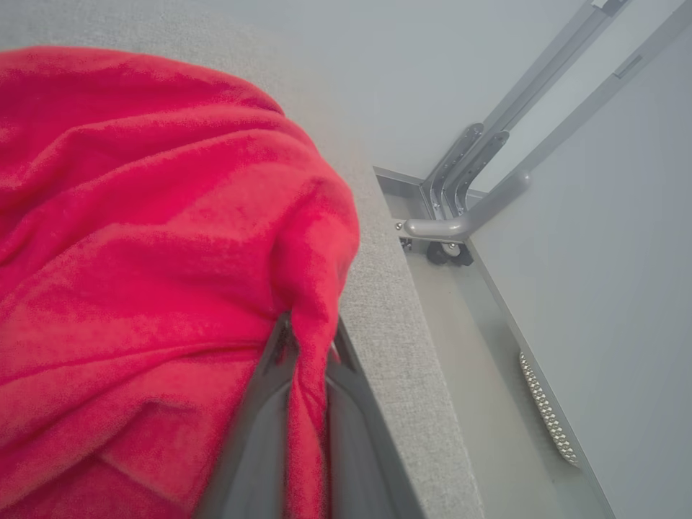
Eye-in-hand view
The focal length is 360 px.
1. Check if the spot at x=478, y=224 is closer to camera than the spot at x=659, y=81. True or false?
False
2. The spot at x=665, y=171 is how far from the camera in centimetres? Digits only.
49.6
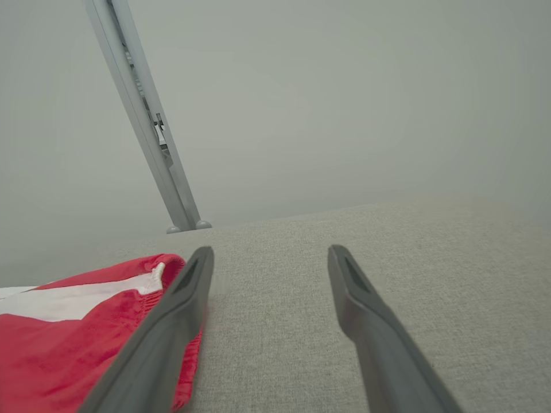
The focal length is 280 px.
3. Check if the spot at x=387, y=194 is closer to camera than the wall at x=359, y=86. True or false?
False
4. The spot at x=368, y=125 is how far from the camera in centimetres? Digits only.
59.5
